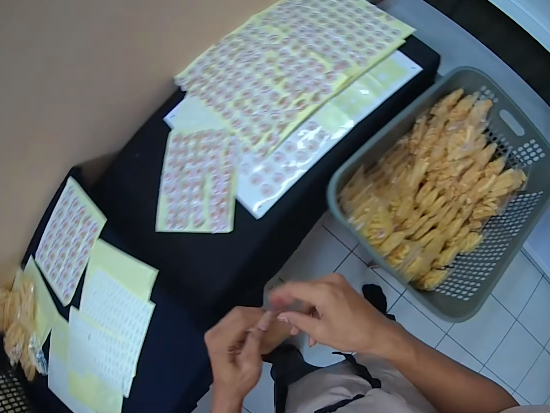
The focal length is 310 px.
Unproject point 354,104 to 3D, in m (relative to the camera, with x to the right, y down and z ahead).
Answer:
(0.153, -0.211, 0.599)

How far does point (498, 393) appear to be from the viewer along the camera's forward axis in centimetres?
25.5

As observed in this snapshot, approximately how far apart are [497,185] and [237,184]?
677 millimetres

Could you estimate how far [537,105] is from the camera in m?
0.801

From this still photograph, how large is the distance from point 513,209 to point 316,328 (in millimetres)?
738

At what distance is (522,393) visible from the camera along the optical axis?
1049mm

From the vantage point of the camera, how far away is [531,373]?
1063mm

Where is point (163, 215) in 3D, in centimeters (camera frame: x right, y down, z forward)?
(-23.0, 1.3, 60.2)

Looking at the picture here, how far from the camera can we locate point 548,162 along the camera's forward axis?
1.939 feet

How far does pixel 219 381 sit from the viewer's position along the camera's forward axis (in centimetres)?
32.4

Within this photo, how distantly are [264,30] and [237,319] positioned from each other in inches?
24.73

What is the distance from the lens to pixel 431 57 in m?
0.612

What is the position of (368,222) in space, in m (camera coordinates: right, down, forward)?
(0.216, 0.036, 0.697)

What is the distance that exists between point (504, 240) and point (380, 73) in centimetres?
52.7

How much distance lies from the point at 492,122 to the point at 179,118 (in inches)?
32.59

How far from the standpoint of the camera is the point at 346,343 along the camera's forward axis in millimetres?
288

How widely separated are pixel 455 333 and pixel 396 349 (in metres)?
1.255

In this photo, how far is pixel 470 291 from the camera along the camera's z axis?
59.8 cm
